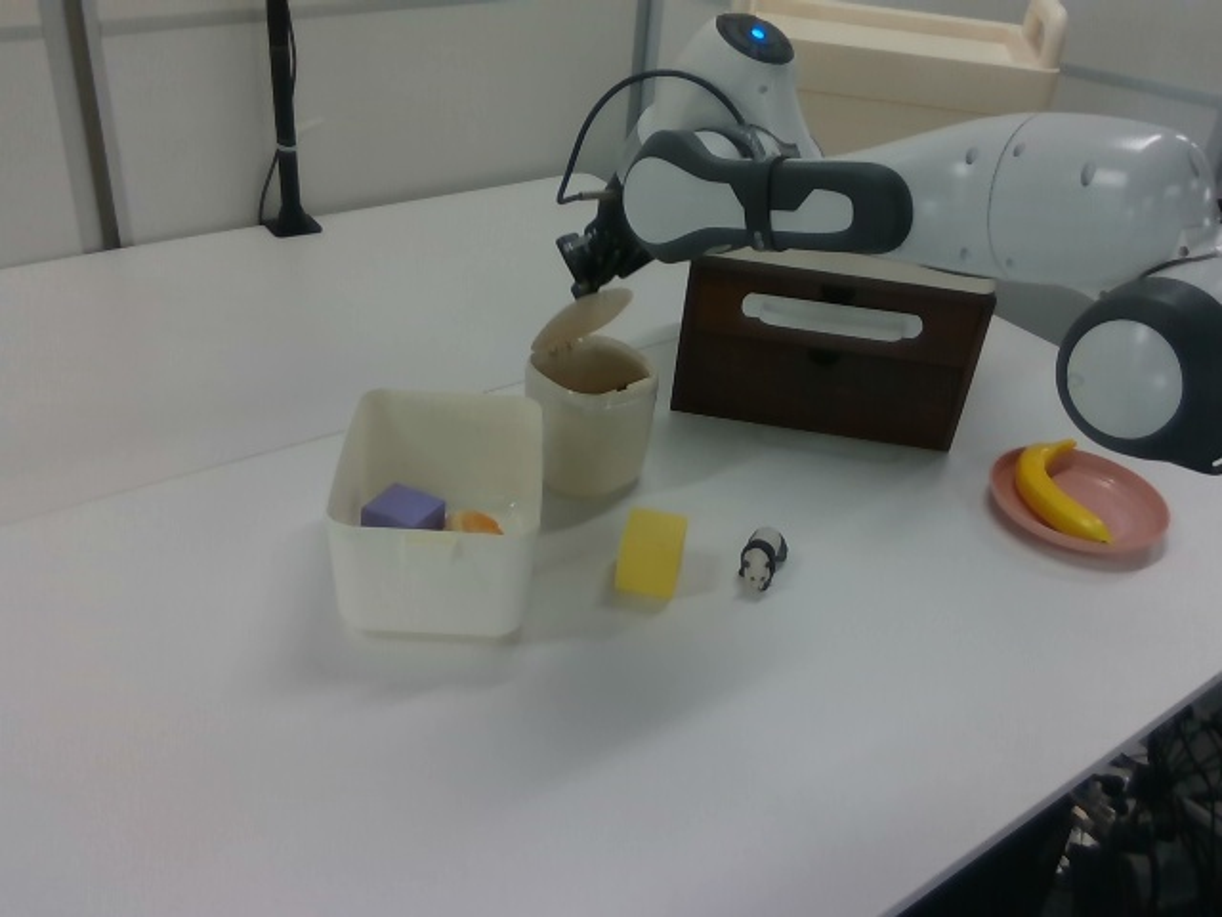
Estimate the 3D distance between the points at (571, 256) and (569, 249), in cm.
0.8
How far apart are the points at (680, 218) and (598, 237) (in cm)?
23.5
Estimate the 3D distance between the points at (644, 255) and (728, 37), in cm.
29.2
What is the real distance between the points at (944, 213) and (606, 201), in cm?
40.1
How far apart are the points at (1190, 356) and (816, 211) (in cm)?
27.3
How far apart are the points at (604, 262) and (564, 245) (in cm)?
4.7
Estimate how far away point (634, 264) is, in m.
1.178
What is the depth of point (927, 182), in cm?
76.1
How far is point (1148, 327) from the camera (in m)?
0.627
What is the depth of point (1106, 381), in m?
0.642
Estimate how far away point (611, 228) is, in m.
1.088
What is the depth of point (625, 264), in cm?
115.7
